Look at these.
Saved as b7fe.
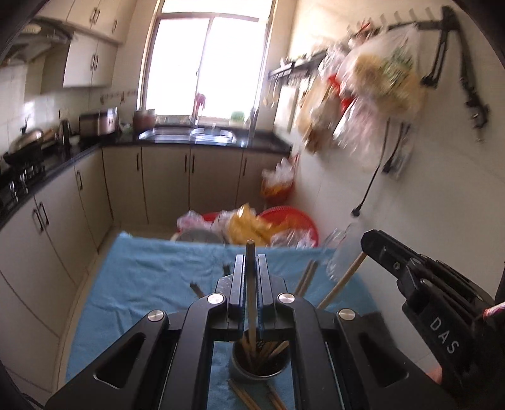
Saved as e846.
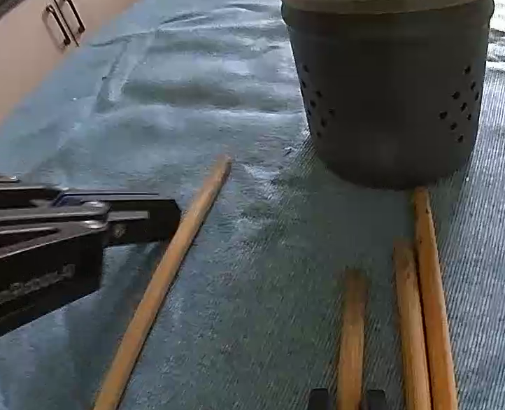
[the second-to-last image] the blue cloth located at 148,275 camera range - 38.9cm.
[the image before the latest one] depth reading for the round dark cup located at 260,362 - 21.1cm.
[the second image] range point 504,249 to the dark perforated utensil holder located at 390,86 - 7.3cm.
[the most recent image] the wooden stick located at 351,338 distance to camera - 12.9cm.
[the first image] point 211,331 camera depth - 6.4cm.
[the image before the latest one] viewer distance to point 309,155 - 109.1cm.
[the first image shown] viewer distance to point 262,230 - 87.7cm.
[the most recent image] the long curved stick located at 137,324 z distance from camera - 15.8cm.
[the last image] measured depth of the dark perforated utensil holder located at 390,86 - 13.3cm.
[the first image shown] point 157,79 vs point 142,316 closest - Point 142,316.
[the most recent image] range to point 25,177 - 26.8cm.
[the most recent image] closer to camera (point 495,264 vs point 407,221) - Point 495,264.
